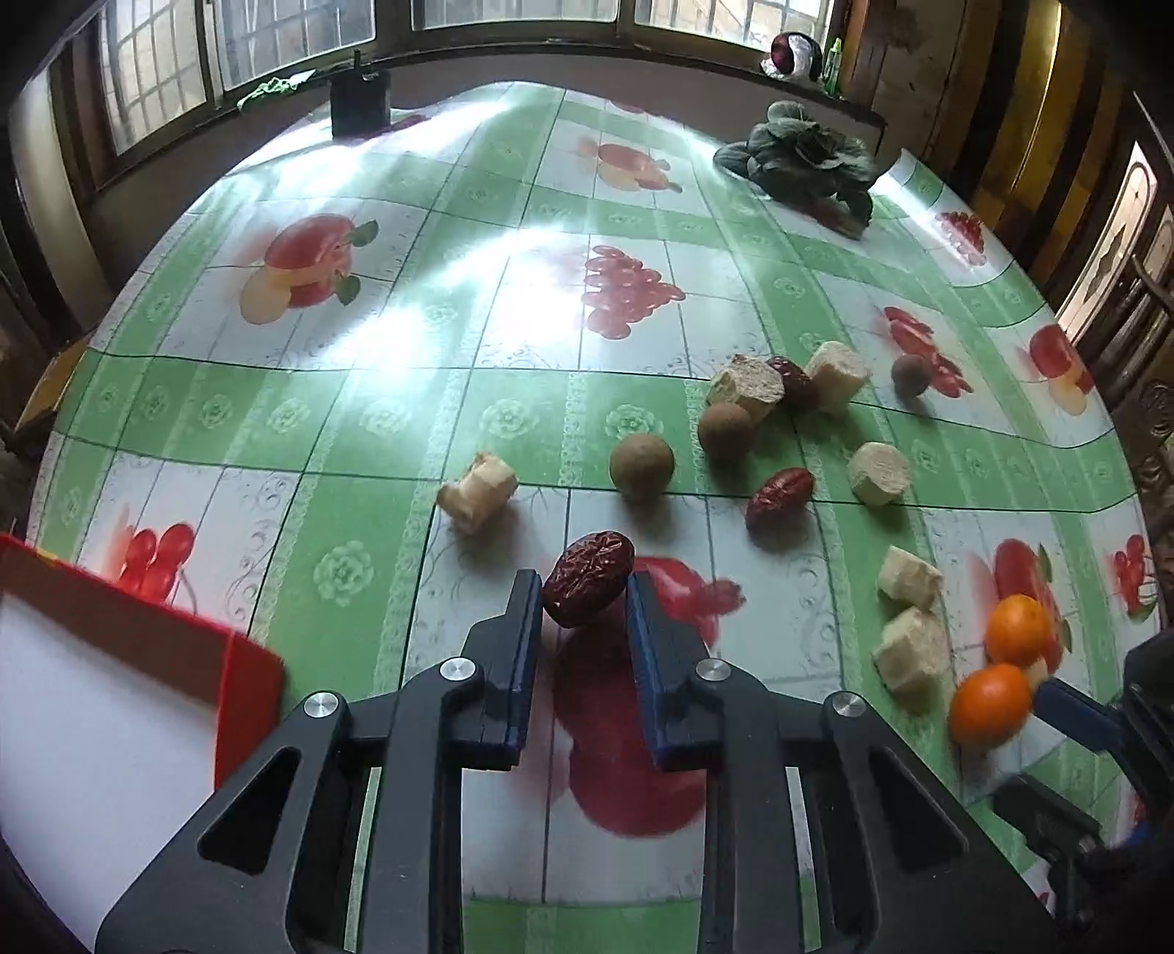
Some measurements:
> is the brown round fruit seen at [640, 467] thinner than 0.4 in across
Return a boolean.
False
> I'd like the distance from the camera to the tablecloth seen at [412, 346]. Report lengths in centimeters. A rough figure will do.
20 cm, roughly.
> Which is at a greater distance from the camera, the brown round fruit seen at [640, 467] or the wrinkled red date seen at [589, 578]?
It would be the brown round fruit.
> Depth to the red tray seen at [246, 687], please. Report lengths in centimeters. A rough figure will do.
The red tray seen at [246, 687] sits about 9 cm away.
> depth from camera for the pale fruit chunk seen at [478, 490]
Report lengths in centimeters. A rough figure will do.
Approximately 13 cm.
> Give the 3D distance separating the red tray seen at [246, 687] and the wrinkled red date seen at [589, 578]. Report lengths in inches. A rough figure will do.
I'd say 4 in.
